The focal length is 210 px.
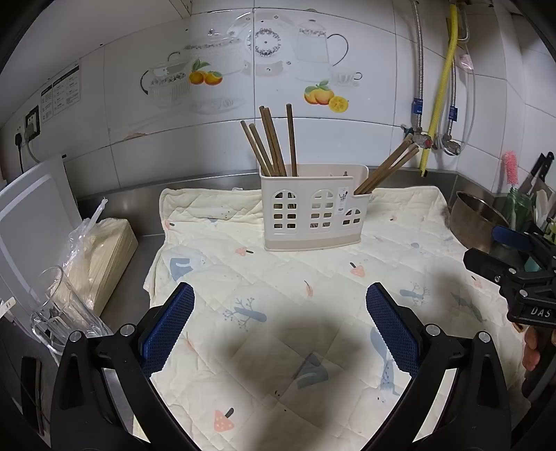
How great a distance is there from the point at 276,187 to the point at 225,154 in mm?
163

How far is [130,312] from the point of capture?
262 millimetres

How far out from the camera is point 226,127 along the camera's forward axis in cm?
38.1

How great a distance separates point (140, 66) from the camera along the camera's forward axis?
10.49 inches

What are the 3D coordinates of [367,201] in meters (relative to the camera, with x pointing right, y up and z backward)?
(0.156, 0.041, -0.357)

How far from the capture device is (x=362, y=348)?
8.68 inches

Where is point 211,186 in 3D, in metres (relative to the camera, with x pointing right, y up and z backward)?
(-0.136, 0.076, -0.409)

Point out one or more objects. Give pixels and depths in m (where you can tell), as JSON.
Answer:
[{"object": "quilted mat", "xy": [215, 250], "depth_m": 0.379}, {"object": "drinking glass", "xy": [59, 312]}]

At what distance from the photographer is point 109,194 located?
37.1 cm

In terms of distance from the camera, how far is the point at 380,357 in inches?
8.07

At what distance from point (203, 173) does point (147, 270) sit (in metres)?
0.228

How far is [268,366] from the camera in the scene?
0.207m

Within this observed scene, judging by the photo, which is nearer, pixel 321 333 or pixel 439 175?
pixel 321 333

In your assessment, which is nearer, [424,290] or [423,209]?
[424,290]

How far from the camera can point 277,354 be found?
22.1 centimetres

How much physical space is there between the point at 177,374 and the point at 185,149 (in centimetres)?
39.4

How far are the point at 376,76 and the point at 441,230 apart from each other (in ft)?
1.328

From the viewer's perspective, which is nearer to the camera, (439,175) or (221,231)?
(221,231)
